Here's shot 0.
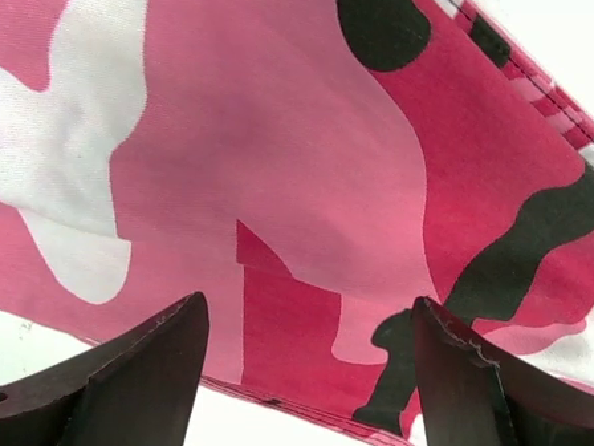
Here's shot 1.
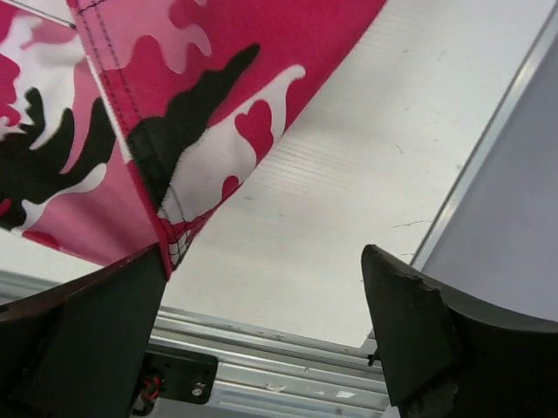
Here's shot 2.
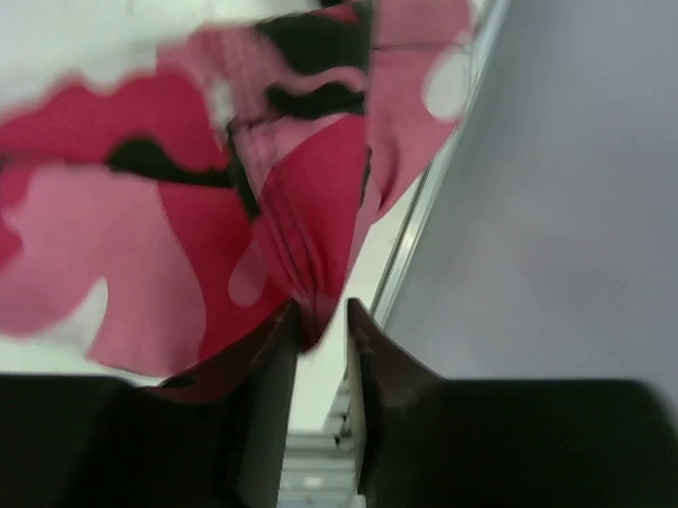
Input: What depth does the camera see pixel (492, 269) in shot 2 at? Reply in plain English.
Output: The z-distance from the camera to pixel (492, 269) in shot 2 is 27.5 centimeters.
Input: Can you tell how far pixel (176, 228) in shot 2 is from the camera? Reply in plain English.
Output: Pixel (176, 228) in shot 2 sits 24.4 centimeters from the camera.
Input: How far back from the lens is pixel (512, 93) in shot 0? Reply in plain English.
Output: The distance between the lens and pixel (512, 93) in shot 0 is 15.5 centimeters.
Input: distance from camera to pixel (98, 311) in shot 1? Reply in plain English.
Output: The distance from the camera to pixel (98, 311) in shot 1 comes out to 9.2 centimeters.
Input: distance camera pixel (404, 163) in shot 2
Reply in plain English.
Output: Relative to the camera, pixel (404, 163) in shot 2 sits at a depth of 24.4 centimeters.
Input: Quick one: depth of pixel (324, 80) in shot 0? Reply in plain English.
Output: Pixel (324, 80) in shot 0 appears at a camera distance of 15.7 centimeters.
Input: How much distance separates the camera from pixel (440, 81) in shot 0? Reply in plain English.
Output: The distance from the camera to pixel (440, 81) in shot 0 comes out to 15.3 centimeters.
